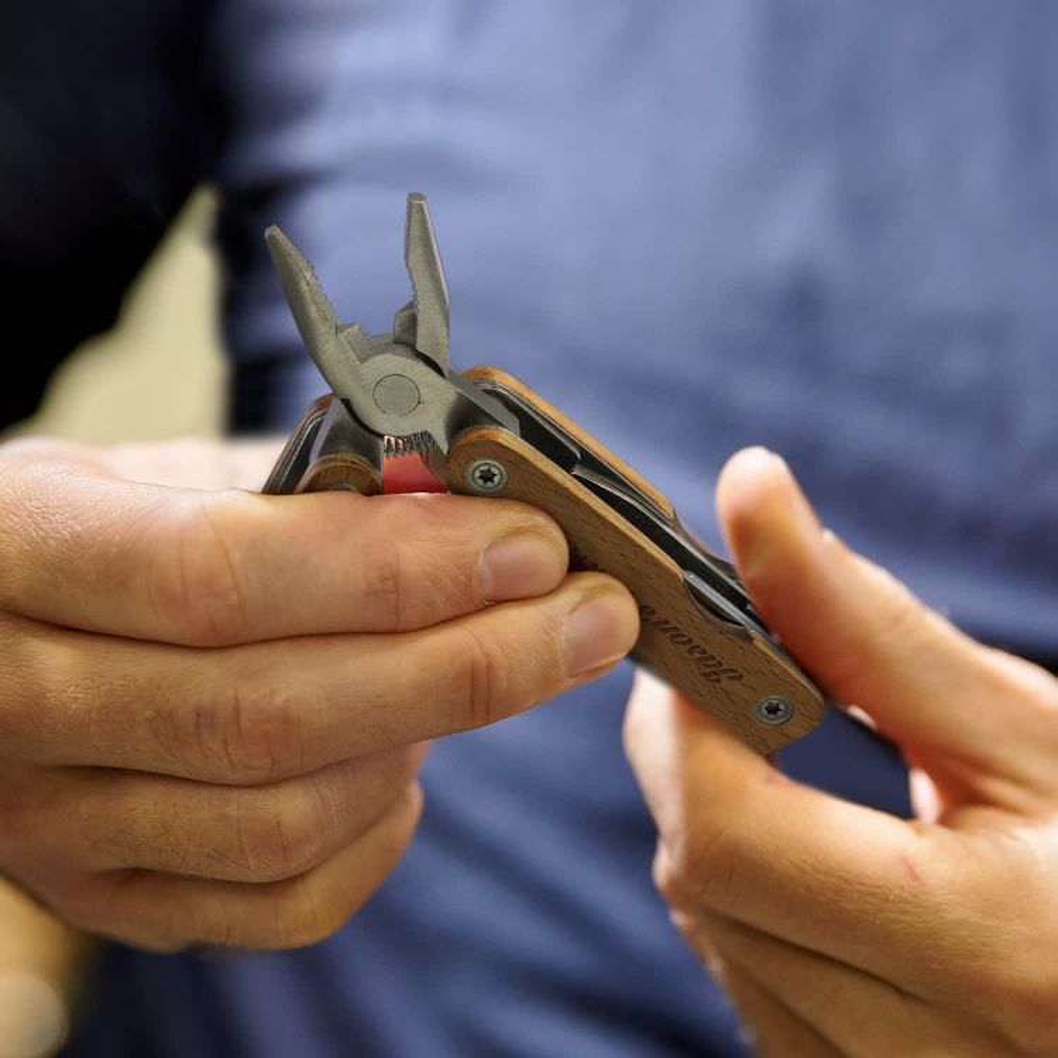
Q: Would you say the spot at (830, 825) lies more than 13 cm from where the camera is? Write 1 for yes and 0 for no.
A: 1
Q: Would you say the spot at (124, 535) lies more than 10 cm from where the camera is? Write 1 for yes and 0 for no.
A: 1
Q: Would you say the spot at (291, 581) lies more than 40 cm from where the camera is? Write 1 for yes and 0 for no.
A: 0
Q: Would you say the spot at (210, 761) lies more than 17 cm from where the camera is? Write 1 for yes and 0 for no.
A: 1
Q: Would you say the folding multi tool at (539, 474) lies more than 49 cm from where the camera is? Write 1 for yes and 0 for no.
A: 0
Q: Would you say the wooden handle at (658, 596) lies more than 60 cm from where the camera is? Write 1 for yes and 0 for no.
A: 0
